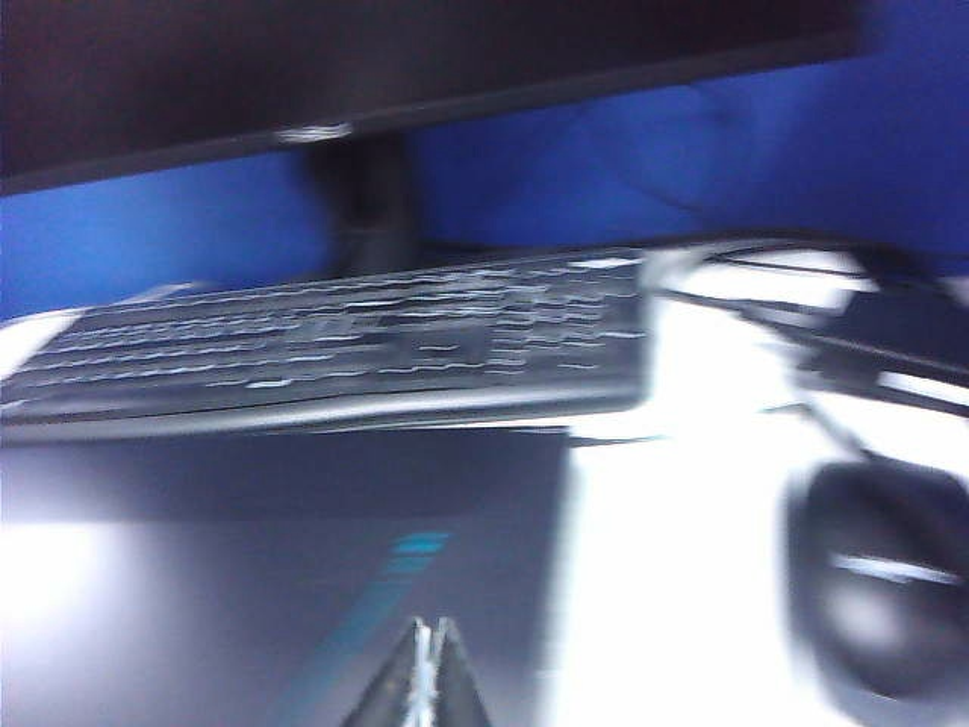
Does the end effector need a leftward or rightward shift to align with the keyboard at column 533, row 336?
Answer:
right
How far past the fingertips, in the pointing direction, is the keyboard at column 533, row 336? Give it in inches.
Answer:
10.7 inches
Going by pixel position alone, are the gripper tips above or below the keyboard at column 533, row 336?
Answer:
below
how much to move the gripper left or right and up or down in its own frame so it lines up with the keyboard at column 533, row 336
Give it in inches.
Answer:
1.0 inches right / 4.2 inches down
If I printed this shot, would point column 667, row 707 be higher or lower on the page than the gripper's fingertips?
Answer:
lower
